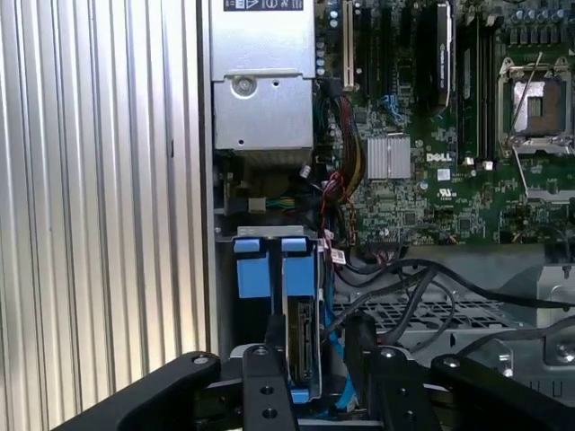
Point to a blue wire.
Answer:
[338,346]

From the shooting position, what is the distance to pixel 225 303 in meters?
0.270

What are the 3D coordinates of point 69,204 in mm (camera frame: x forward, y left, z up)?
(391, 241, 18)

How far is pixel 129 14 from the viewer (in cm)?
38.3

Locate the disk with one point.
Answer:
[305, 345]

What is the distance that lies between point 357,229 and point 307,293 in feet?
0.498

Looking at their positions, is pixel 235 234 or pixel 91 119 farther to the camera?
pixel 91 119

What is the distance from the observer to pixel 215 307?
23.2 centimetres

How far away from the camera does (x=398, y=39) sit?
1.184ft

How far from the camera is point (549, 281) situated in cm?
29.6

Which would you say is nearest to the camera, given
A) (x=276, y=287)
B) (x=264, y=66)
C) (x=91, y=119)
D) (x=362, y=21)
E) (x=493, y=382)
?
(x=493, y=382)

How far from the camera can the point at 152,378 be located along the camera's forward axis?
0.317 feet

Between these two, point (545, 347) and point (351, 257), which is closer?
point (545, 347)

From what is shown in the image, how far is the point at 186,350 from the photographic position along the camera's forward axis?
15.68 inches

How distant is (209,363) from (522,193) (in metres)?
0.391

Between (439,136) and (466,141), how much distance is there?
0.088ft

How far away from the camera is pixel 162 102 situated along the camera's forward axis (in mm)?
387

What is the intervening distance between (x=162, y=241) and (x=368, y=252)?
0.740ft

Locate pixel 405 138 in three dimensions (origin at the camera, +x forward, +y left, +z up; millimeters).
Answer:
(364, -122, 84)
